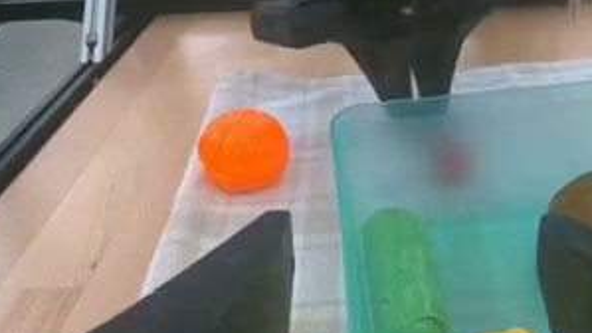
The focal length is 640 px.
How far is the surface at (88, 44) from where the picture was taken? about 57.6 centimeters
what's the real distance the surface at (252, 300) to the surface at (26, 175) about 39.8 centimeters
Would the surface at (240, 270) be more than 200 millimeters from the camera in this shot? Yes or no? no
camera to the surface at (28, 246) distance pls about 37.6 centimeters
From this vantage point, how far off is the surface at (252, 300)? about 7.9 centimeters
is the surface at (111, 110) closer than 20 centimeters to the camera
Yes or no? no
